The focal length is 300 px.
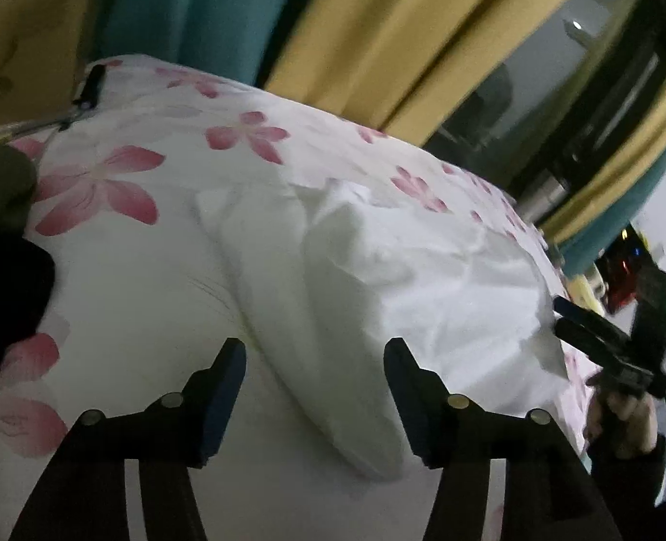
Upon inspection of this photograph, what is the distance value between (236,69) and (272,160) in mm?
180

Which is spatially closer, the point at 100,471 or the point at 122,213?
the point at 100,471

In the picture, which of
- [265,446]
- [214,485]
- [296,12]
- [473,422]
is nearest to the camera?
[473,422]

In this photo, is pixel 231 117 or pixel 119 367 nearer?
pixel 119 367

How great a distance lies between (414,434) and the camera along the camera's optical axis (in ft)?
0.264

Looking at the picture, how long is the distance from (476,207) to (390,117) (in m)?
0.233

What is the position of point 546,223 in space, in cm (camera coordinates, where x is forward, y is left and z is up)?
(100.0, -89.8, 19.0)

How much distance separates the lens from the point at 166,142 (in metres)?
0.206

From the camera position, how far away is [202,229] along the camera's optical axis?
0.182 metres

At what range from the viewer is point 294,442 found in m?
0.137

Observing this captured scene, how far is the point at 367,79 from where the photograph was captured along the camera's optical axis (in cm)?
37.0

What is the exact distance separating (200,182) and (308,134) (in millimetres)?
186

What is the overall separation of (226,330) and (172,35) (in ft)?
1.162

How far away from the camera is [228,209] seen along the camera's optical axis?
0.648 ft

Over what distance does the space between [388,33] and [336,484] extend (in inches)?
17.65

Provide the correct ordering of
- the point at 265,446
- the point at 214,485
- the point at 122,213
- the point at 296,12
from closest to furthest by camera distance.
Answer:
the point at 214,485 → the point at 265,446 → the point at 122,213 → the point at 296,12

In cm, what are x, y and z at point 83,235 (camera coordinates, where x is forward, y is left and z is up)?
(12.9, 14.7, 2.1)

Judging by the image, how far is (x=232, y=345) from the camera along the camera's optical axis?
10.3 cm

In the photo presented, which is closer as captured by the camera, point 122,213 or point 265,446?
point 265,446

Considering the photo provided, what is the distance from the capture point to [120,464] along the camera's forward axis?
0.049 m

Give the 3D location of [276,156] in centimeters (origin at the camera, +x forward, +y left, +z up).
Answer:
(27.7, 5.5, 11.3)

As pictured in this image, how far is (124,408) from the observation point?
0.102 metres

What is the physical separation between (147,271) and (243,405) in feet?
0.298
